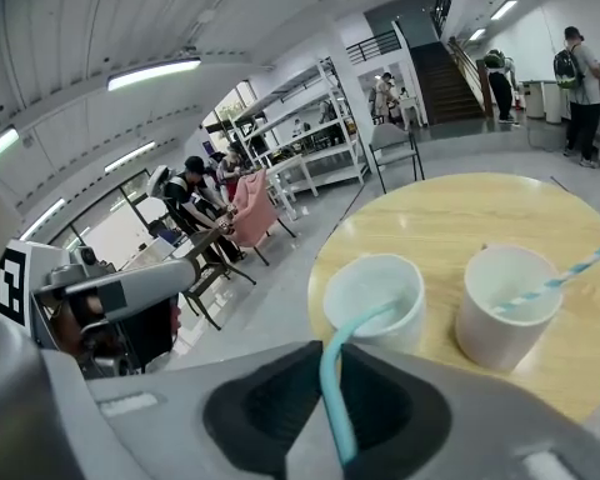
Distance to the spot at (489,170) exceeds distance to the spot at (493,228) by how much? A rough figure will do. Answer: 1289mm
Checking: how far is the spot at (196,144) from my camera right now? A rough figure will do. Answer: 5776mm
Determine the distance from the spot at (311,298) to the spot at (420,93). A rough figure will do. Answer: 5148mm
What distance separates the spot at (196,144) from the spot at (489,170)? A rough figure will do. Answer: 7478mm
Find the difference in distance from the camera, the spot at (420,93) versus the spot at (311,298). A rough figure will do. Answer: 2813mm
